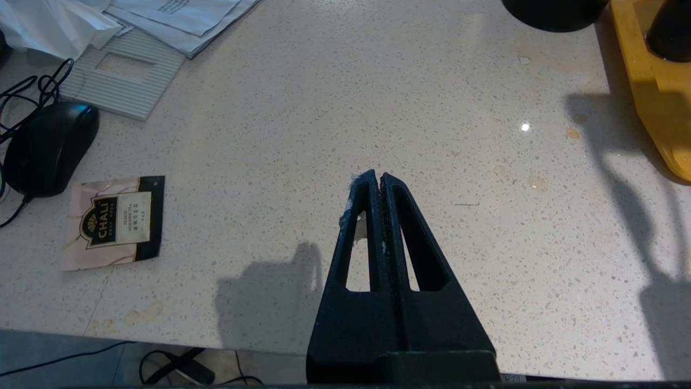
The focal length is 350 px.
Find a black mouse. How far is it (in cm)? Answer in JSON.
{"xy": [54, 136], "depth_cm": 35.9}
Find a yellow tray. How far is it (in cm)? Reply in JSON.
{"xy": [658, 76], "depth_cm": 40.5}
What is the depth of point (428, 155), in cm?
36.9
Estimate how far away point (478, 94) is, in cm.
40.1
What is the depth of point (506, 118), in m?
0.387
